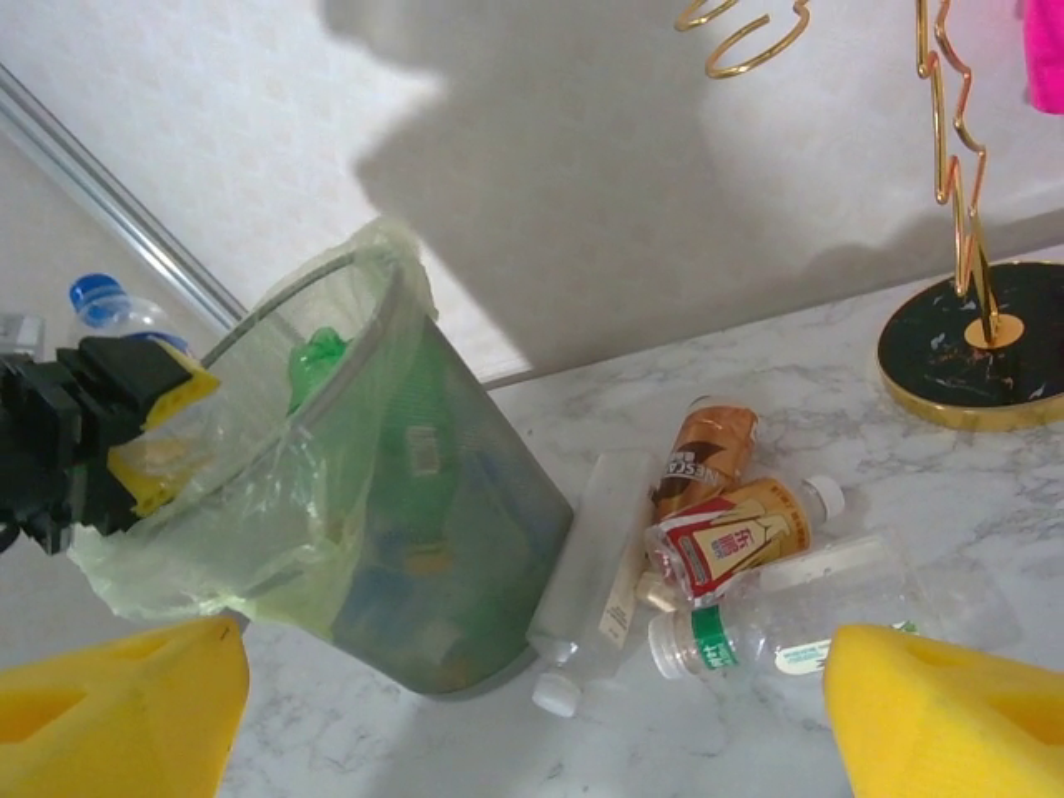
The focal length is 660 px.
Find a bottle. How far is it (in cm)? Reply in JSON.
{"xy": [577, 630], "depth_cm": 44.7}
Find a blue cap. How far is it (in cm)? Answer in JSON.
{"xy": [90, 290], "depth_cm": 42.7}
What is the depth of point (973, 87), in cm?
47.8
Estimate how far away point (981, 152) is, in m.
0.45
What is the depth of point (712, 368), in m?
0.63
